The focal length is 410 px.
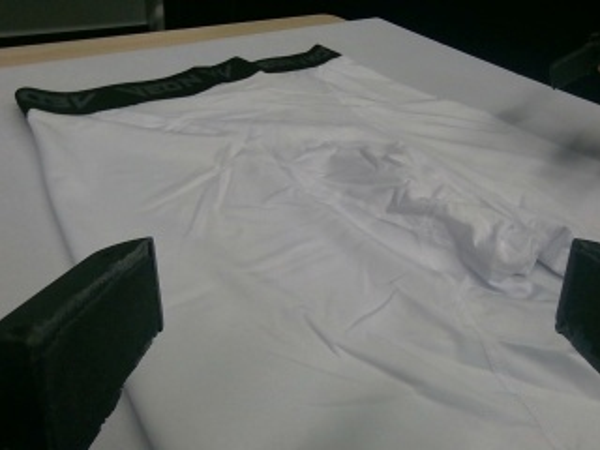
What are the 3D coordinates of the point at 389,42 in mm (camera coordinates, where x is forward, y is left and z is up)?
(564, -126, 257)

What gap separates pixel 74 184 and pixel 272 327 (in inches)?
5.82

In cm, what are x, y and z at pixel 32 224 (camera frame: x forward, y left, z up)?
(21.7, 13.8, 0.0)

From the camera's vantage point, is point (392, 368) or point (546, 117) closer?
point (392, 368)

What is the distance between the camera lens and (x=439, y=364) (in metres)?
0.186

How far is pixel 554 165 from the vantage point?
0.356 meters

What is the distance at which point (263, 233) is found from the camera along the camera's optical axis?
23.6 centimetres

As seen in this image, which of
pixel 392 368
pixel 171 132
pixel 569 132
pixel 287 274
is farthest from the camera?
pixel 569 132

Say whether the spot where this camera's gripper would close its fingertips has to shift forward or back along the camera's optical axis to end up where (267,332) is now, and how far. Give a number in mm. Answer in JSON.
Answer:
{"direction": "forward", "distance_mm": 75}

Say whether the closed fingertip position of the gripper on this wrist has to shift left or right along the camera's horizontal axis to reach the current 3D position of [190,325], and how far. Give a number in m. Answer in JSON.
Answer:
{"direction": "left", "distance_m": 0.065}

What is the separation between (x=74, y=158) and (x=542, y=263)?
1.000 ft

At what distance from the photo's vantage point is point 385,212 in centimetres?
26.2

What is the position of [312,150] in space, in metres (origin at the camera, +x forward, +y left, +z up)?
(0.309, -0.010, 0.056)

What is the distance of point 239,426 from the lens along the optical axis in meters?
0.155

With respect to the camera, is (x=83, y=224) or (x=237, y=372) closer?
(x=237, y=372)

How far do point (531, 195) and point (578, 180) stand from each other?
0.071m

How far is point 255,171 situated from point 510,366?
190mm

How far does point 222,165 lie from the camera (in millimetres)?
279

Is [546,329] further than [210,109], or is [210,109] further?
[210,109]

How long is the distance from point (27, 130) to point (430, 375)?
292 millimetres

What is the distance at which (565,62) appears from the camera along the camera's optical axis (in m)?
0.370

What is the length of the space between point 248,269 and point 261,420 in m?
0.079

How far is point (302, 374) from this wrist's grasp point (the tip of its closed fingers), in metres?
0.085

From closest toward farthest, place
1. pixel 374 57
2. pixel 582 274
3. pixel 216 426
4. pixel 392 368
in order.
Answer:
1. pixel 582 274
2. pixel 216 426
3. pixel 392 368
4. pixel 374 57

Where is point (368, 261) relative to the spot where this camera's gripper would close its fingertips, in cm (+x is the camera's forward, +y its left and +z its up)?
(11.7, -2.3, -1.3)

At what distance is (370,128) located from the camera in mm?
351

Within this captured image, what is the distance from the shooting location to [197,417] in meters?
0.155
